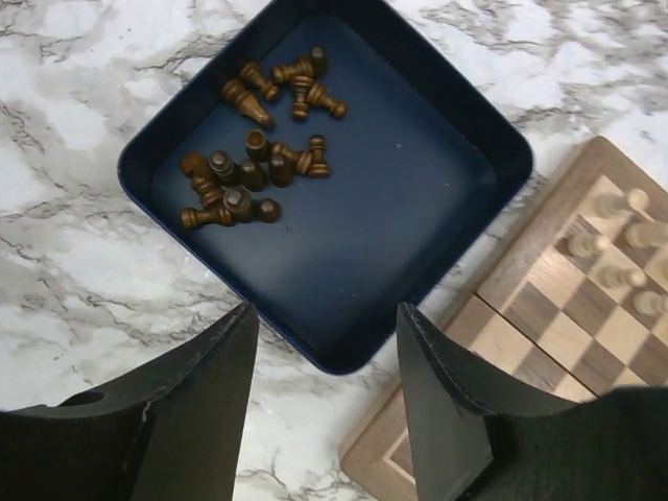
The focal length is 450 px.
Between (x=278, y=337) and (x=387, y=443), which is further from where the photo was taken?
(x=278, y=337)

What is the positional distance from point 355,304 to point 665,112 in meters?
0.279

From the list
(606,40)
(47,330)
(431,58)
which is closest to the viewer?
(431,58)

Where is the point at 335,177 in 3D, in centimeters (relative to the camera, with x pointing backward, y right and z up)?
(-31.6, 0.1, 5.0)

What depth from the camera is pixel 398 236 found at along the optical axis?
0.317 meters

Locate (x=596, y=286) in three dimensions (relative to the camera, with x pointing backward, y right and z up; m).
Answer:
(-0.300, 0.179, -0.024)

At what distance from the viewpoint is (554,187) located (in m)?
0.304

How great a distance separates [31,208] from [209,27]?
170mm

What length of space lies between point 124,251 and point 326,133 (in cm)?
15.8

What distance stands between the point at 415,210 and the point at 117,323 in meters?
0.217

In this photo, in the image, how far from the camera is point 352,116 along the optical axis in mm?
318

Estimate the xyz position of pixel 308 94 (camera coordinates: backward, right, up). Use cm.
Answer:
(-30.2, -1.7, 10.4)

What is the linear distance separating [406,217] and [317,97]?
0.333 feet

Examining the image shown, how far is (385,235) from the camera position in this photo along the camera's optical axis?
0.317 m

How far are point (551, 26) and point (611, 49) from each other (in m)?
0.050

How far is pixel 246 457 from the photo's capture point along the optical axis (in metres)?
0.306

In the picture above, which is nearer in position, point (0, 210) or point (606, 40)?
point (0, 210)

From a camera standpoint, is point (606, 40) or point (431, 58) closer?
point (431, 58)

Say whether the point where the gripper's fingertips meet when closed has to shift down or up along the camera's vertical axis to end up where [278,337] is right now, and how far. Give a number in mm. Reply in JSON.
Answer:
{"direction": "down", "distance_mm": 39}

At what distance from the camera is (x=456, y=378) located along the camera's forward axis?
8.3 cm

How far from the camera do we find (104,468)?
5.5cm

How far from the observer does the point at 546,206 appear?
300 millimetres

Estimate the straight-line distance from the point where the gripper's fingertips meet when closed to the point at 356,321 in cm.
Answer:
16.7

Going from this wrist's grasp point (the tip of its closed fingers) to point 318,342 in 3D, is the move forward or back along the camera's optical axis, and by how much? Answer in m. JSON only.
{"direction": "forward", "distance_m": 0.161}

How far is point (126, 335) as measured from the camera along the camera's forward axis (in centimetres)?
30.4

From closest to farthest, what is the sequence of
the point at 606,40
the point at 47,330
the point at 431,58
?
the point at 431,58 → the point at 47,330 → the point at 606,40

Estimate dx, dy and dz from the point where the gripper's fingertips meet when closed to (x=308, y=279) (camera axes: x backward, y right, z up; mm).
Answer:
(-163, -15, 1)
